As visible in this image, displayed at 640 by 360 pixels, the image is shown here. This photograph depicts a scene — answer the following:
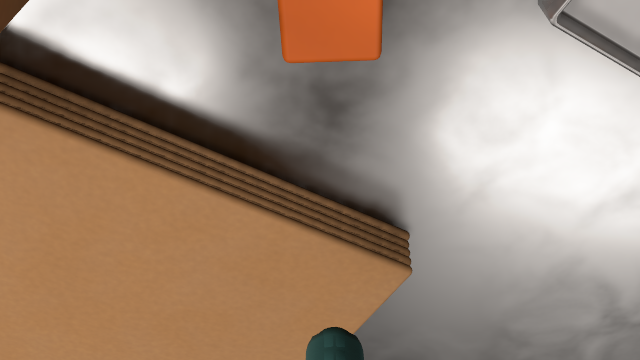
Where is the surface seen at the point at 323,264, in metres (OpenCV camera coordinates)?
(0.002, 0.056, 0.408)

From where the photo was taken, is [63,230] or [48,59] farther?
[63,230]

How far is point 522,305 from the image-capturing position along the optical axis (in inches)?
19.60

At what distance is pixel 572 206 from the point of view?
429mm

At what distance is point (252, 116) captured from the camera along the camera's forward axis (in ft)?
1.250

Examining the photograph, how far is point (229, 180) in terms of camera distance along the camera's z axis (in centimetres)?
38.5

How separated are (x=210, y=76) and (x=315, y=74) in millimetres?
62

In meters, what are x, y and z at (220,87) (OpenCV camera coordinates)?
(-0.060, -0.056, 0.368)

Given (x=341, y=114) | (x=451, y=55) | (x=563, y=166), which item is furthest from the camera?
(x=563, y=166)

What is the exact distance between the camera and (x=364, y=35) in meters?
0.297

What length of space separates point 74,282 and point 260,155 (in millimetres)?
157

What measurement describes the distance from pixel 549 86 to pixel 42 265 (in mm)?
345

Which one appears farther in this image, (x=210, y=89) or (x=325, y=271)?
(x=325, y=271)

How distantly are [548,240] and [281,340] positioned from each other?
21.2 cm

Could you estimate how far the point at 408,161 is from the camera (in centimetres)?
40.4

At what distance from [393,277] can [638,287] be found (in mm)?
213

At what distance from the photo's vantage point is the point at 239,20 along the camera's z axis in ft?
1.117

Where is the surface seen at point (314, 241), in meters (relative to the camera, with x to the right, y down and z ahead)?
(-0.004, 0.040, 0.395)

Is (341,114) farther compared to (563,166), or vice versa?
(563,166)

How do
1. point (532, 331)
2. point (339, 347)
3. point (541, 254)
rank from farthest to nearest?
point (532, 331), point (541, 254), point (339, 347)

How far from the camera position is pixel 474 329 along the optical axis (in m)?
0.518

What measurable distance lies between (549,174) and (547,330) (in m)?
0.175

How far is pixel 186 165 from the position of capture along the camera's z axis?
37.6 cm
